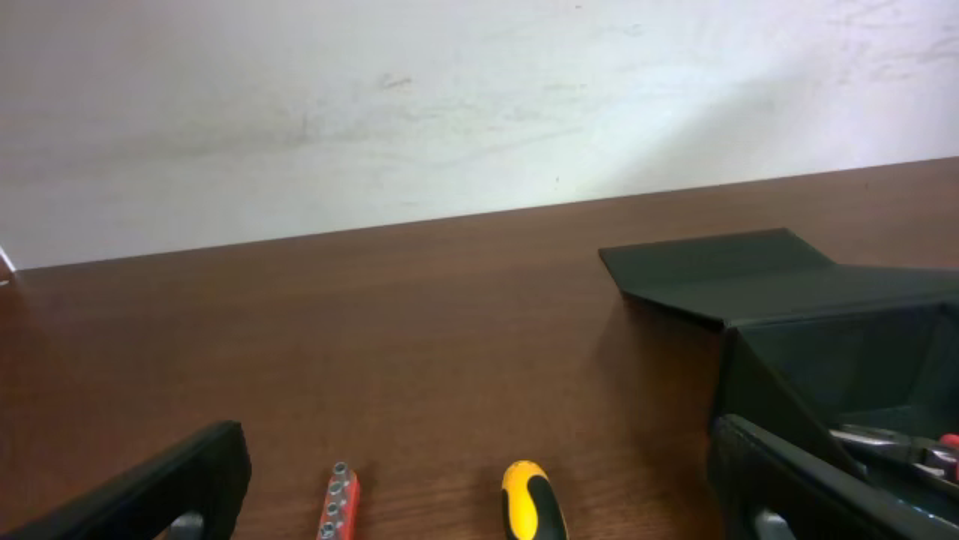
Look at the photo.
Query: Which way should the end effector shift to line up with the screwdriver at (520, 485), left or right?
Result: right
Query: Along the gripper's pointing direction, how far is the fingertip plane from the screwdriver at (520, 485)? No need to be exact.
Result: 10 cm
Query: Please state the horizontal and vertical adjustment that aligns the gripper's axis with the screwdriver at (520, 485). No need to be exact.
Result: right by 2 cm; down by 14 cm
